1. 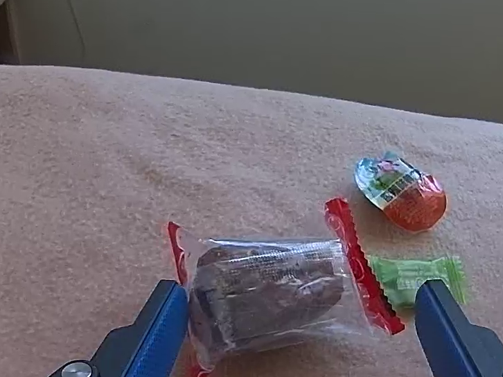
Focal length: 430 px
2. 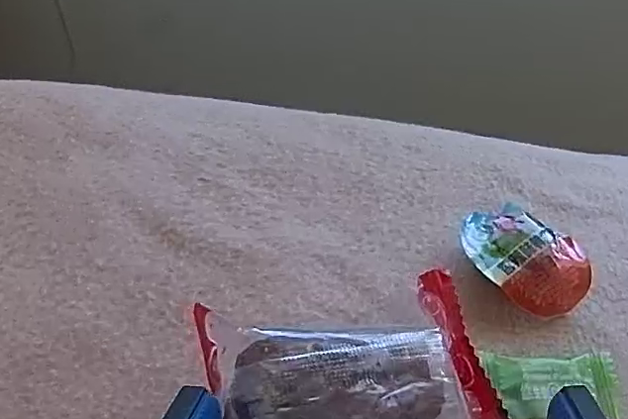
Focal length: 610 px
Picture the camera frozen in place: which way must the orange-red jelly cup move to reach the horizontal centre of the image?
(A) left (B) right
A
